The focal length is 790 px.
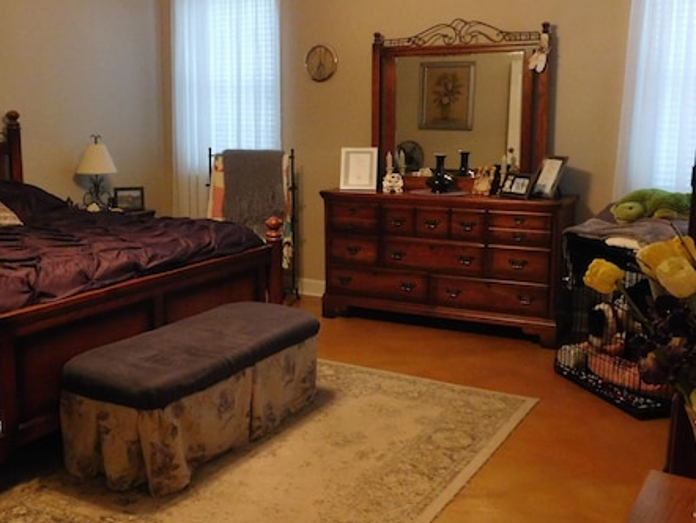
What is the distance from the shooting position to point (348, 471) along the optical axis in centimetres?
306

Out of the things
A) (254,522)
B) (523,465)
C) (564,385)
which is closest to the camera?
(254,522)

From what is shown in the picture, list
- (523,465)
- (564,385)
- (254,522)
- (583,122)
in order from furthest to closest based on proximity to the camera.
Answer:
(583,122) > (564,385) > (523,465) > (254,522)

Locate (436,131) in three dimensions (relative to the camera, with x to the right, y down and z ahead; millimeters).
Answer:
(573, -842, 5160)

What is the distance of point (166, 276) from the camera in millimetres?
3476

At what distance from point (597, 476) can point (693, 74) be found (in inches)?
96.9

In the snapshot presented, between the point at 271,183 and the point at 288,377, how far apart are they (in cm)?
235

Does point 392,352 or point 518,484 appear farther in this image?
point 392,352

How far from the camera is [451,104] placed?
5087 mm

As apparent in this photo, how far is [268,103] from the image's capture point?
5.75 m

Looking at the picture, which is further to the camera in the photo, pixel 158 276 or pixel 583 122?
pixel 583 122

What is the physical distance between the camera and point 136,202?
19.0 ft

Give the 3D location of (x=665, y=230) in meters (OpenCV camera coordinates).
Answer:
(1.57, -0.15, 4.02)

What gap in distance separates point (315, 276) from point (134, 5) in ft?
8.06

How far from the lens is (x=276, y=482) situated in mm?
2948

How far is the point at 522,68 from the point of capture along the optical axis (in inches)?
191

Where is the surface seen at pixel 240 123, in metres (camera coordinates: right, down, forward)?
(-0.81, -1.03, 5.88)

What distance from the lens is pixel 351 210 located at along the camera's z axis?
5.12 metres

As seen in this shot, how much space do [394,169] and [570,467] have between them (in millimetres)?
2622

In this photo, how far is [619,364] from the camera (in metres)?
3.94

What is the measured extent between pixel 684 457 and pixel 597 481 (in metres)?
1.15

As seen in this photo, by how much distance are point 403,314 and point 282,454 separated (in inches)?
86.4
